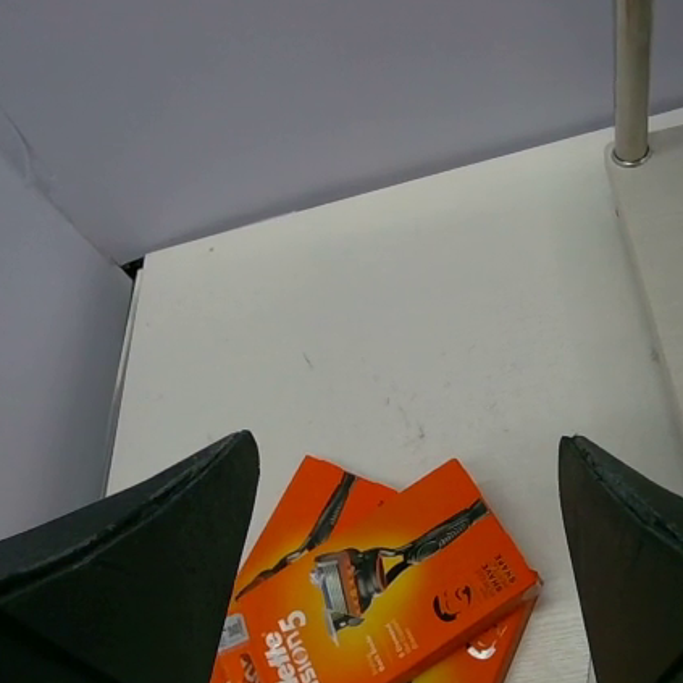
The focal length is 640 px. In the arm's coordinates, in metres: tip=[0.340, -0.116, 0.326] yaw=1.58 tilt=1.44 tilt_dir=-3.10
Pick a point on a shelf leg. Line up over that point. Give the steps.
Shelf leg: pixel (630, 75)
Going straight down, the gripper lands at: (541, 645)
Error right in the picture ≈ 0.103 m
Error up in the picture ≈ 0.336 m
Picture right, in the arm's axes = (cos(yaw), sin(yaw)) = (cos(1.58), sin(1.58)) = (-0.009, 1.000)
Picture up, in the arm's axes = (-sin(yaw), cos(yaw)) = (-1.000, -0.009)
Move = error right × picture right + error up × picture up = 0.103 × (-0.009, 1.000) + 0.336 × (-1.000, -0.009) = (-0.337, 0.100) m
New position = tip + move = (0.340, -0.116) + (-0.337, 0.100) = (0.003, -0.016) m
Length of the move = √((-0.337)² + 0.100²) = 0.352 m
Lined up before the move (within 0.02 m)? 0.352 ≥ 0.02, so no
